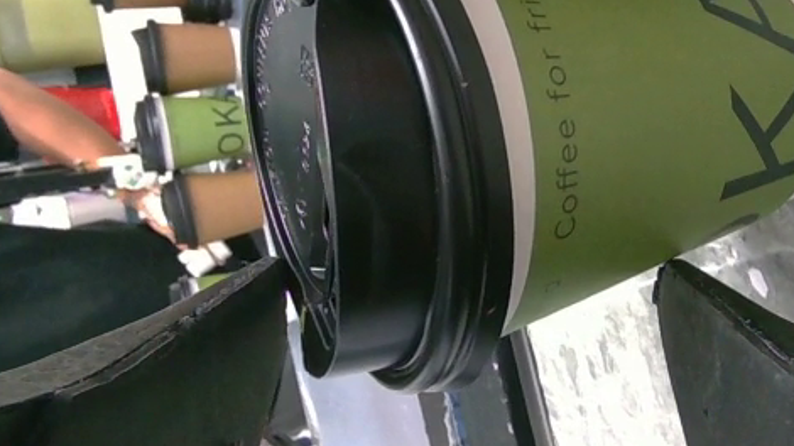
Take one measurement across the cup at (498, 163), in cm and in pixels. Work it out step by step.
True span ≈ 11.0 cm
Edges: (248, 106), (750, 222)
Span in pixels = √((750 − 248)² + (222 − 106)²) = 515 px
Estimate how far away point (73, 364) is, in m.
0.089
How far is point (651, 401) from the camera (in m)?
0.232
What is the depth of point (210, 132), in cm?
71.0
